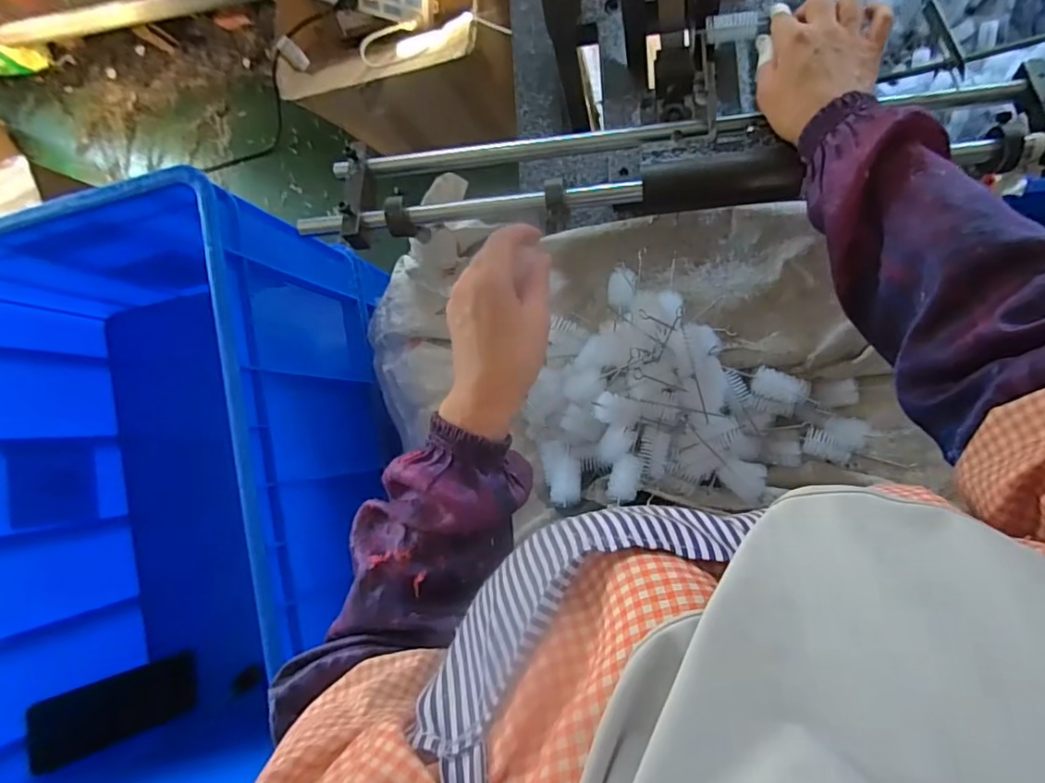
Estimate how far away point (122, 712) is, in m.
0.69
